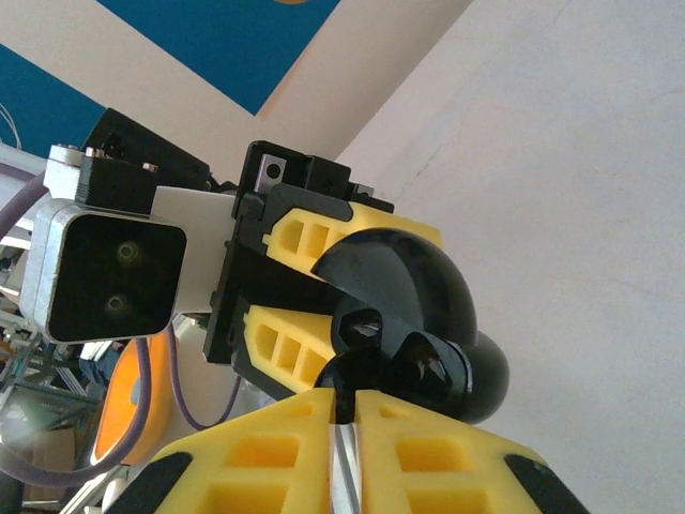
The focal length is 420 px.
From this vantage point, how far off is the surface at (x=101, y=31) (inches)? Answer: Approximately 22.2 in.
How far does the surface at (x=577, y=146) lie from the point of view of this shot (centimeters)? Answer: Its depth is about 34.5 cm.
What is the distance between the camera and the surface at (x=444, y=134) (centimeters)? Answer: It's about 48.9 cm away.
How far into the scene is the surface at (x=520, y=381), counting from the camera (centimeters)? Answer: Close to 29.4 cm.
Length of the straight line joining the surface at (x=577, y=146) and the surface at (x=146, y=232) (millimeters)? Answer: Roughly 343 mm in a straight line.
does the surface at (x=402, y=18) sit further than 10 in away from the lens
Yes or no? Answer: yes
